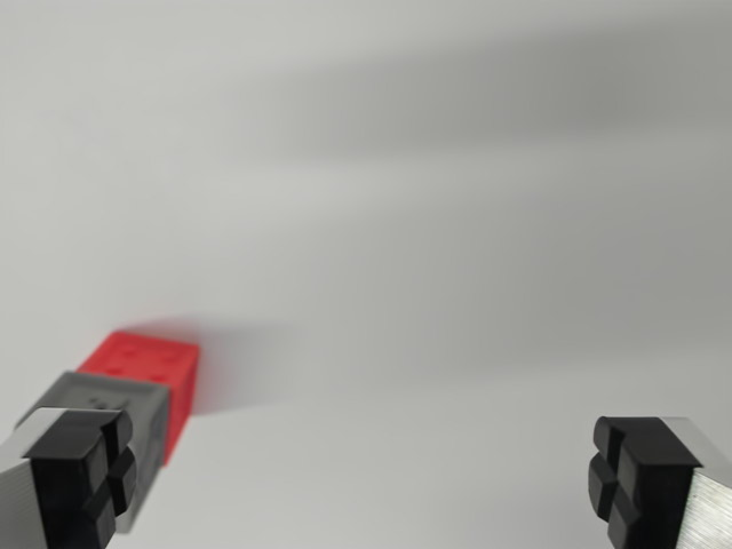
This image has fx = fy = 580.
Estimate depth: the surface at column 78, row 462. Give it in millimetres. 89
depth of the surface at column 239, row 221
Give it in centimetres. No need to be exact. 34
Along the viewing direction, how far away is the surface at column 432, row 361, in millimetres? 373
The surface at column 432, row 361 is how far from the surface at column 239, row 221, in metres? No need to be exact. 0.15
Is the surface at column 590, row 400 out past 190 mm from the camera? yes
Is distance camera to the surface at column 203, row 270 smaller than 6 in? no
